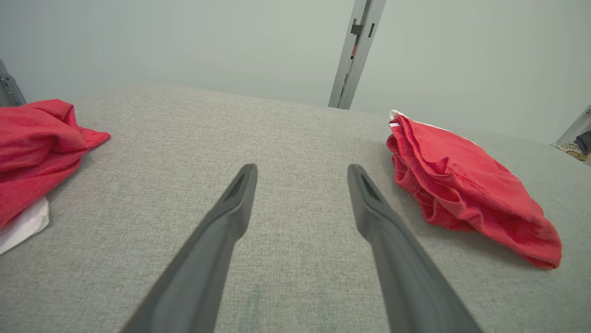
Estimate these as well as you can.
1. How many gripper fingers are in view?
Two fingers
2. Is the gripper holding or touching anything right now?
No, the jaws are open with nothing between them.
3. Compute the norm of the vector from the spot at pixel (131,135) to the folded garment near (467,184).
That's roughly 13.9 in.
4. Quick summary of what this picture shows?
An open two-finger gripper over a grey fabric-like surface, with crumpled red cloth to the left and right and pale panels behind.
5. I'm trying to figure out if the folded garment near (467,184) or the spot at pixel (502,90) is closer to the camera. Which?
The folded garment near (467,184) is the nearer one.
